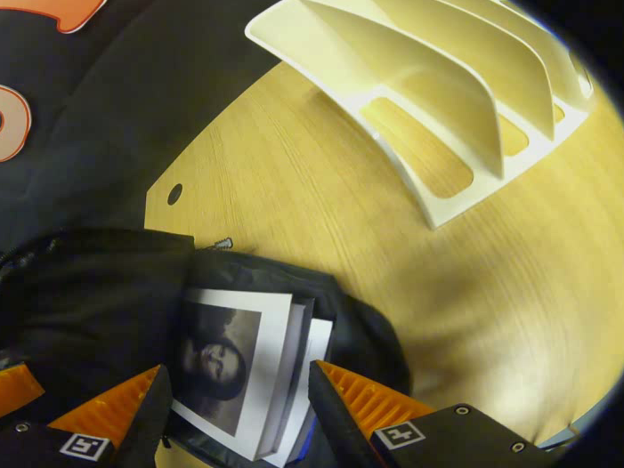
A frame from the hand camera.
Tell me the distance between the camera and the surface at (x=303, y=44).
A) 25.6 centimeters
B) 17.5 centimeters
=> A
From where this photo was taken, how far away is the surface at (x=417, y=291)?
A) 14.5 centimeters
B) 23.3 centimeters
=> B
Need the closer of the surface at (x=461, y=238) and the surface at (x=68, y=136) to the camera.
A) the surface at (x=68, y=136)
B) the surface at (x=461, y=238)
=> B
